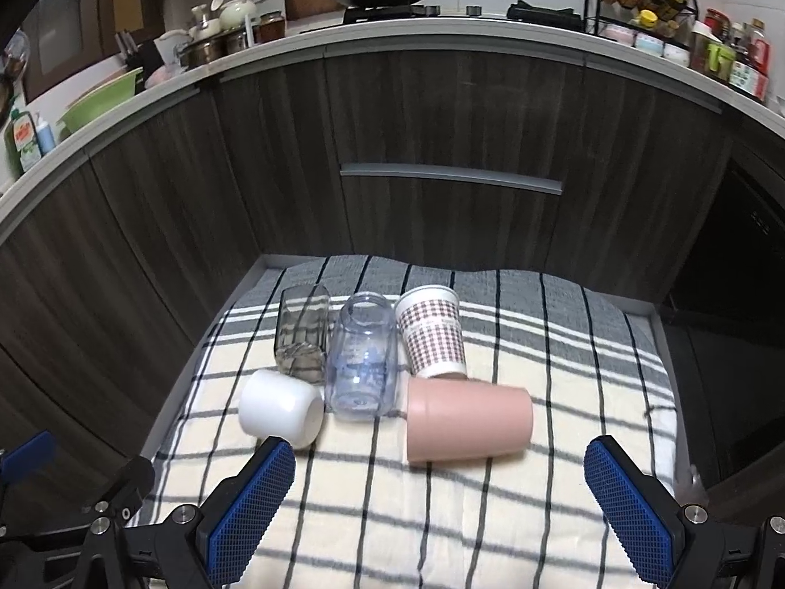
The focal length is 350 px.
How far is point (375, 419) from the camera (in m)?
0.339
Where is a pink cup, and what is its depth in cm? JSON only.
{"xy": [467, 423], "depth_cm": 27.3}
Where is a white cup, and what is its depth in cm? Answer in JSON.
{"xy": [281, 417], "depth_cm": 27.6}
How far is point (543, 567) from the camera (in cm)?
24.4
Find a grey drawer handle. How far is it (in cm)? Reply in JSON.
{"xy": [450, 175], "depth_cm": 81.3}
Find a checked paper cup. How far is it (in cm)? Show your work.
Position in the image: (433, 338)
Opposite edges: (401, 336), (462, 329)
Apparent size = √((462 − 401)² + (336 − 329)²) = 61 px
Physical size ≈ 6.1 cm
Distance = focal length × physical size ÷ apparent size = 350 × 6.1 ÷ 61 = 35.0 cm
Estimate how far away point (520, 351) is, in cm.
38.9
